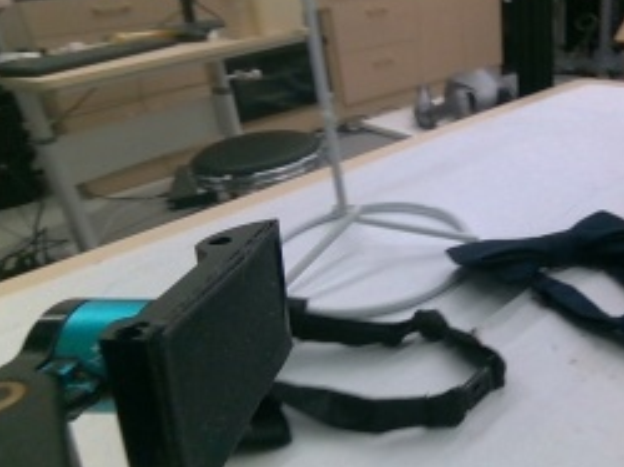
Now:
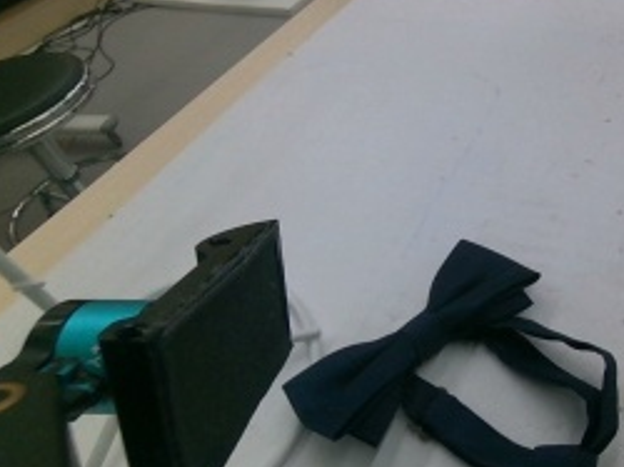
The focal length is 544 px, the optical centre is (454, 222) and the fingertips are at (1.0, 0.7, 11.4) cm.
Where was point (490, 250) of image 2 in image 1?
[622, 218]
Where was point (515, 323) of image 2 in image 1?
out of view
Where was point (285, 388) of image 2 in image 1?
[449, 249]
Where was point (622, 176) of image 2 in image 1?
out of view
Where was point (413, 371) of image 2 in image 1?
[544, 271]
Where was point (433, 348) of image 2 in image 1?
[564, 259]
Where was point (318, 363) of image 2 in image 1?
[474, 243]
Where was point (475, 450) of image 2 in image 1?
[581, 308]
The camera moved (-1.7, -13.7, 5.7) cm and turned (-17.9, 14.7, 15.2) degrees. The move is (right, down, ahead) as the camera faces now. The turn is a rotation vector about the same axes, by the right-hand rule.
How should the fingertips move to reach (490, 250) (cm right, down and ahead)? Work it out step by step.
In image 1: (622, 218)
Lens distortion: small
Without the rotation = (622, 218) rotated by (17.9, -14.7, -15.2) degrees = (454, 20)
Parallax in y = 20 - 250 = -230 px
Pixels from centre = 20 - 222 = -202 px
Depth = (focal length * move down - pixels from centre * move ahead) / parallax = (544 * (-13.7) - (-202) * 5.7) / (-230) = (-7452.8 - (-1151.4)) / (-230) = -6301.4 / (-230) = 27.4 cm
Right of the camera = (x - centre x) * depth / focal length = (490 - 454) * 27.4 / 544 = 1.8 cm
Down from the camera = (y - centre y) * depth / focal length = (250 - 222) * 27.4 / 544 = 1.4 cm
From the fingertips = (right, down, depth) - fingertips = (1.8, 1.4, 27.4) - (1.0, 0.7, 11.4) = (0.8, 0.7, 16.0) cm
Would closing now pinch that exact spot? no
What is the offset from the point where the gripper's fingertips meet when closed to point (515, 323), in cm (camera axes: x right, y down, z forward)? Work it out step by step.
In image 1: out of view, so can't triangulate
Depth by eye: about 24.3 cm
Right of the camera = (x - centre x) * depth / focal length = (515 - 454) * 24.3 / 544 = 2.7 cm
Down from the camera = (y - centre y) * depth / focal length = (323 - 222) * 24.3 / 544 = 4.5 cm
From the fingertips = (right, down, depth) - fingertips = (2.7, 4.5, 24.3) - (1.0, 0.7, 11.4) = (1.7, 3.8, 12.9) cm
Would closing now pinch that exact spot? no
